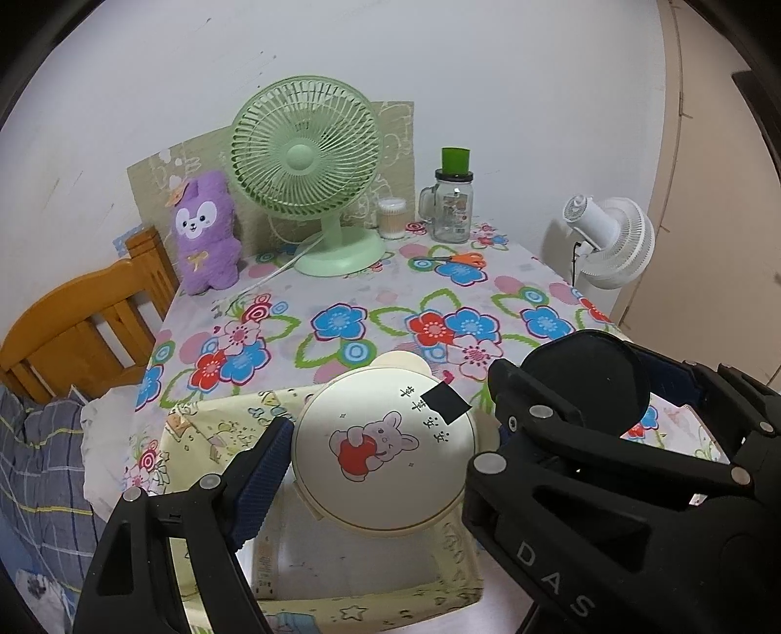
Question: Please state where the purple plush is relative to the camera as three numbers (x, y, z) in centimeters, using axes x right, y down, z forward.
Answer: -32.9, -19.5, 42.3

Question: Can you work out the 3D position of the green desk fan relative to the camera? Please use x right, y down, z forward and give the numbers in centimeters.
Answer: -11.2, -23.5, 30.5

